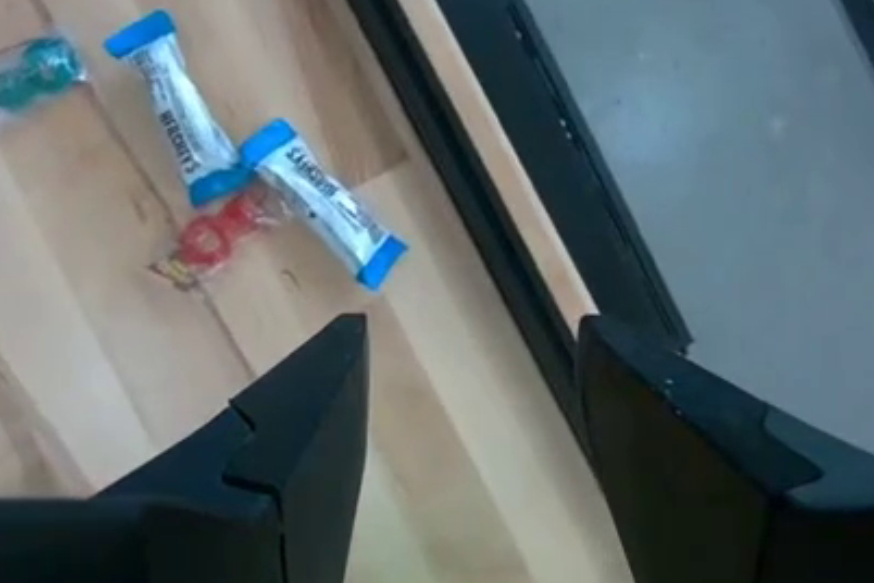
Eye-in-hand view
Prompt: How should I move, left or right, to get my gripper in line with the far-middle candy at x=266, y=175? Tell me briefly.
Response: For the far-middle candy at x=266, y=175, it's left.

Prompt: If the hand keeps moving straight where it points, how far until the fingertips are level with the far-middle candy at x=266, y=175 in m? Round it. Tell me briefly.
Response: Estimated 0.23 meters.

